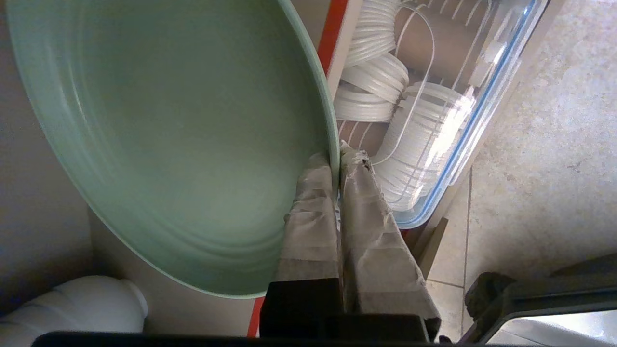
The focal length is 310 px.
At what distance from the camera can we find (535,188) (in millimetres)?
565

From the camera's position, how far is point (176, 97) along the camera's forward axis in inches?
6.96

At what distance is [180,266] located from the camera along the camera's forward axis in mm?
190

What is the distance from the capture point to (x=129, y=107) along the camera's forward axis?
18.8 centimetres

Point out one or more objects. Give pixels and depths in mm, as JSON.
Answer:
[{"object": "dish", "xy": [168, 135], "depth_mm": 192}]

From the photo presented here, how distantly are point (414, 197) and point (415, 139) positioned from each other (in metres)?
0.07

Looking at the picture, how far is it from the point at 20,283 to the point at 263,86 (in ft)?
1.32

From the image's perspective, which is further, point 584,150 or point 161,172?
point 584,150

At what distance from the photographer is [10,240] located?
0.32m

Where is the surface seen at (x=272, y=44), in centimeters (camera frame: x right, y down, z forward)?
(-1.7, -5.6, 13.1)

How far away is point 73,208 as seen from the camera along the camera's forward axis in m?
0.36

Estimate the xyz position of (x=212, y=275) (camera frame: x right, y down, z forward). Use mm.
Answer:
(-58, 60, 183)

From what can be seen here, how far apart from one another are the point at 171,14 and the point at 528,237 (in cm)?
69.5

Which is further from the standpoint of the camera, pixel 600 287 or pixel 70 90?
pixel 600 287

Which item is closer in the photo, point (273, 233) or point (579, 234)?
point (273, 233)

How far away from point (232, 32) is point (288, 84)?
0.115ft

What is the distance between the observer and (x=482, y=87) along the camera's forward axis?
295mm

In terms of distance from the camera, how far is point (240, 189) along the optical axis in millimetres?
185
